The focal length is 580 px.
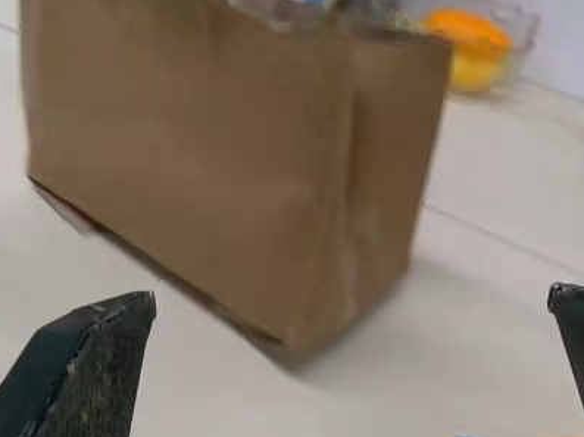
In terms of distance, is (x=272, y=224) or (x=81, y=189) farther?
(x=81, y=189)

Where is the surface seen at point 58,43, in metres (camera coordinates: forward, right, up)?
(0.285, -0.113, 0.084)

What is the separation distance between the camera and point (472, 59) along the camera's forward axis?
60.3 cm

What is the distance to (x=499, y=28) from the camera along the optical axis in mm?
684

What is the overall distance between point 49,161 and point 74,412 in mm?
280

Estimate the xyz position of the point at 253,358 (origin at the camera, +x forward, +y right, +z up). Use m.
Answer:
(0.260, -0.017, -0.064)

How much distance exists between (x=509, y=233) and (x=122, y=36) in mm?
283

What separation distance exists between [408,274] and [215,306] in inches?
4.60

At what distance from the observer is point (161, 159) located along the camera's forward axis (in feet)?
0.861

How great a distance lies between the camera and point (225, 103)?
231 millimetres

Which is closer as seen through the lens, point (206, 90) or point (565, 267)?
point (206, 90)

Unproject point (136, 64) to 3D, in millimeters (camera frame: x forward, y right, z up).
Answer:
(255, -68, 67)

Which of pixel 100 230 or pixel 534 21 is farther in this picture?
pixel 534 21

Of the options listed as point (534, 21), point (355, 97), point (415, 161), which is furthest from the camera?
point (534, 21)

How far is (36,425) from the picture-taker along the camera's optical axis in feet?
0.197

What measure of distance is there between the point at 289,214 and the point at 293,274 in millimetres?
26

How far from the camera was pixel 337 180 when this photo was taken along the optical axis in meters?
0.221

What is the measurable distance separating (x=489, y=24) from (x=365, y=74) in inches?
20.39

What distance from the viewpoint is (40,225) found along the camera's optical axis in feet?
1.033

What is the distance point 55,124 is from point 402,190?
182mm

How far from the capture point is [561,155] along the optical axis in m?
0.552

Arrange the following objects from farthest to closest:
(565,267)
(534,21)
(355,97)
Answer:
1. (534,21)
2. (565,267)
3. (355,97)

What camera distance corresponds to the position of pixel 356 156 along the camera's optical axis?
229 millimetres
